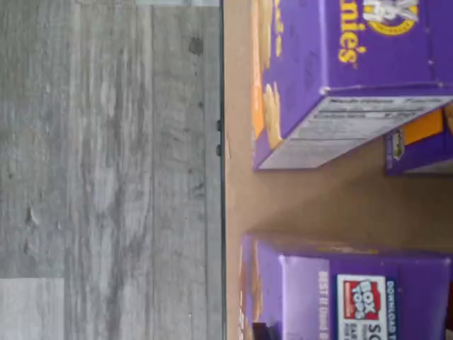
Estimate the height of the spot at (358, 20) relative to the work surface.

203 mm.

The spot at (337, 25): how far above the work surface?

202 mm.

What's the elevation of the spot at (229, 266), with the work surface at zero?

0 mm.

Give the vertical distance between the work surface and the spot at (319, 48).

199 mm.

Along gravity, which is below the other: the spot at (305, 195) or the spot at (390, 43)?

The spot at (305, 195).

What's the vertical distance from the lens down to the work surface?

321 mm.

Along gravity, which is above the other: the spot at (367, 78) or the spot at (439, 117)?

The spot at (367, 78).

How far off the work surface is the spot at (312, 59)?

192 mm.

